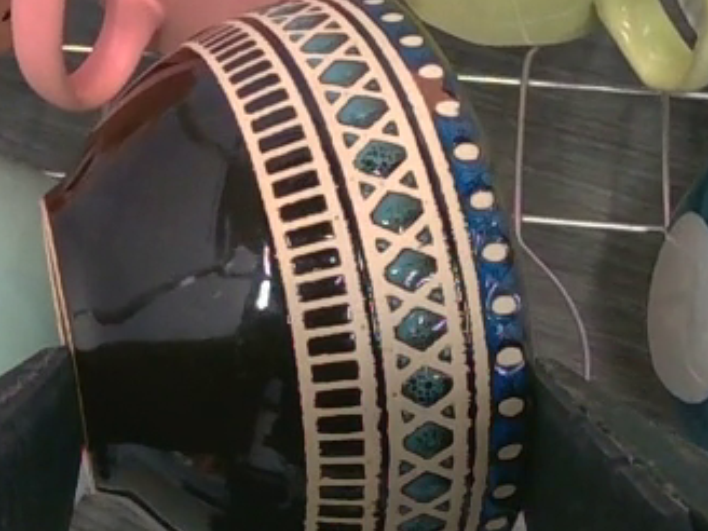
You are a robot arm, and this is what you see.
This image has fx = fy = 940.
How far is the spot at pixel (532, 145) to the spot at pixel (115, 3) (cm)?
12.3 cm
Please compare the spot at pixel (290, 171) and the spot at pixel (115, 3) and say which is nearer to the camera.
the spot at pixel (290, 171)
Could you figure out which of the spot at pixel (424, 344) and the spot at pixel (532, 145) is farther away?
the spot at pixel (532, 145)
